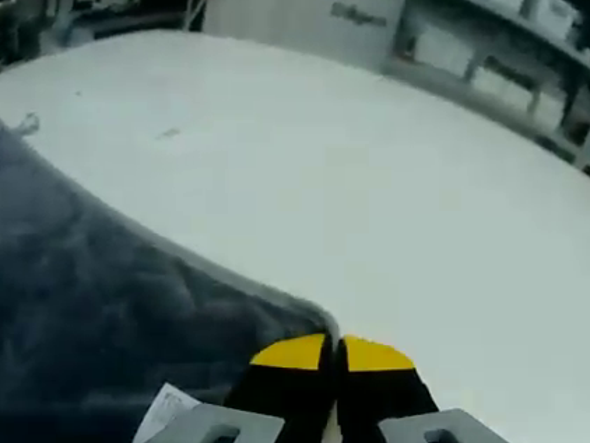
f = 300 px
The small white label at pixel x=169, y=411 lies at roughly 0.09 metres from the camera.
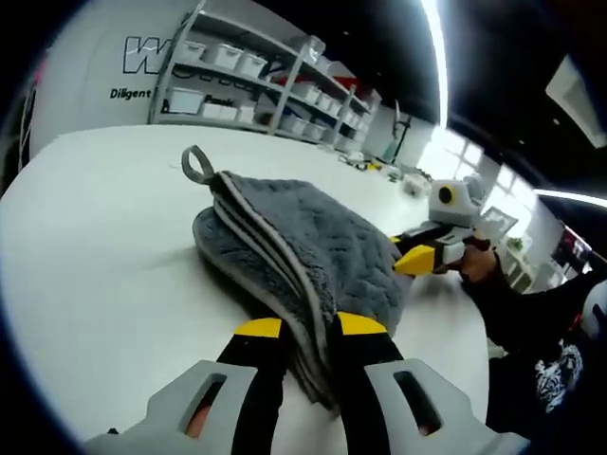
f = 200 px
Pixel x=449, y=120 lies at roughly 4.10 metres from the camera.
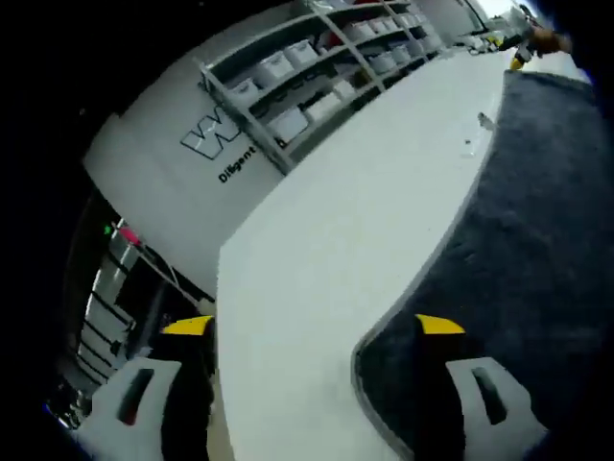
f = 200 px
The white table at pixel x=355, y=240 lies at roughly 0.25 metres from the camera.
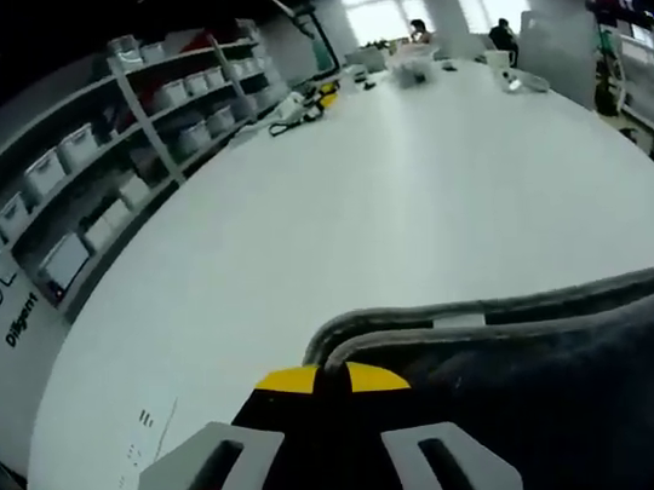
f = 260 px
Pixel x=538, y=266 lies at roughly 0.13 metres from the camera.
